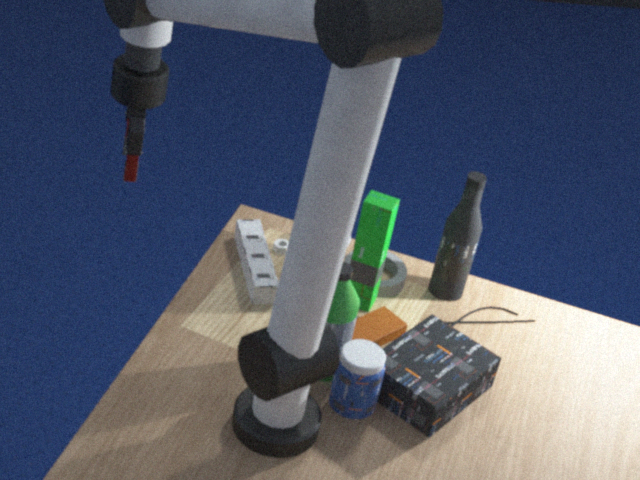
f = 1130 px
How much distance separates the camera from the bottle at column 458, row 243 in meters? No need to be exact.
Approx. 1.8 m.
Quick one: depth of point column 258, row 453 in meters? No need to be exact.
Approx. 1.5 m.
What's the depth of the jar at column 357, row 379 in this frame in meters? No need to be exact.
Approx. 1.6 m.
